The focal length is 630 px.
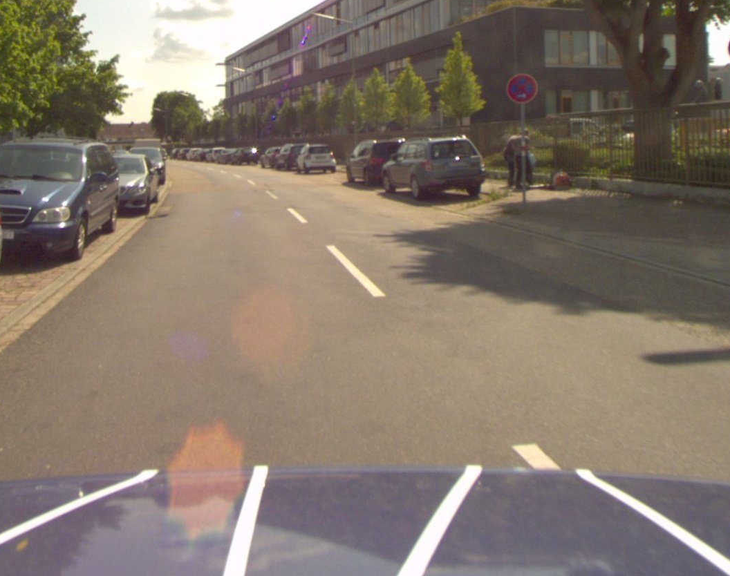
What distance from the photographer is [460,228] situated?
1278 cm

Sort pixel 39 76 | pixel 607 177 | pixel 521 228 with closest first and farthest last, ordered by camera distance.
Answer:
pixel 521 228, pixel 607 177, pixel 39 76

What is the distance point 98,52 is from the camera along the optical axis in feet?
105

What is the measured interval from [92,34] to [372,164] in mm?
18582

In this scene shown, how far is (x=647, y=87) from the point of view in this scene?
15.6 metres

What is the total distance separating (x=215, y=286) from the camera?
7.48m

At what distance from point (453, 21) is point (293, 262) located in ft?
136

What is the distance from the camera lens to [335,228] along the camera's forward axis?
12.4m

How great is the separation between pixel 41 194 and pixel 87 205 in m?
0.72

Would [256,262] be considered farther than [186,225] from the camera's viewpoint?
No

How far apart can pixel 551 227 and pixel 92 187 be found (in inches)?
325

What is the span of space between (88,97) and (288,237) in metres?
22.8

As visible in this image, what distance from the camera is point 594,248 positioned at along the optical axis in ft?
34.1

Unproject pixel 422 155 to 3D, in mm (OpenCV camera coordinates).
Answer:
(1543, -3777, 18047)

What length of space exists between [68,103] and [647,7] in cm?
2518

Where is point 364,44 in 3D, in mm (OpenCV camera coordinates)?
(-74, -22114, 55373)

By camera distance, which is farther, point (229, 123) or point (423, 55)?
point (229, 123)

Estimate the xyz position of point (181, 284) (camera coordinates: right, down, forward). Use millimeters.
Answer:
(-2271, -22, 7598)

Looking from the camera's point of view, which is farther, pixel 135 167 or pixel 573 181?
pixel 573 181

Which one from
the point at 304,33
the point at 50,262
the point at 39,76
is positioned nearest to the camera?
the point at 50,262

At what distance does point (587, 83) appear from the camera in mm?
40730

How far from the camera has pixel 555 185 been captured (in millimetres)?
17176

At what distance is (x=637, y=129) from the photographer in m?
15.4
